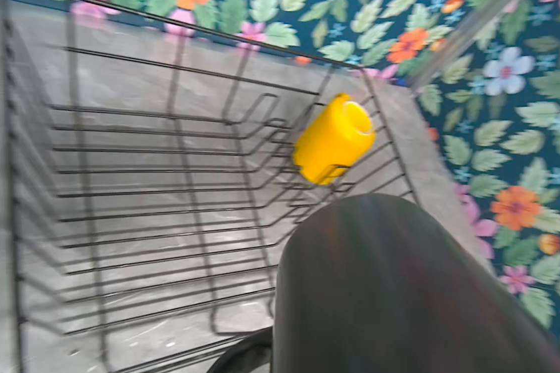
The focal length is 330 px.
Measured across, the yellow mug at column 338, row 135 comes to 7.7 centimetres.
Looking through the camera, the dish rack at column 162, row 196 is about 40.4 centimetres away.
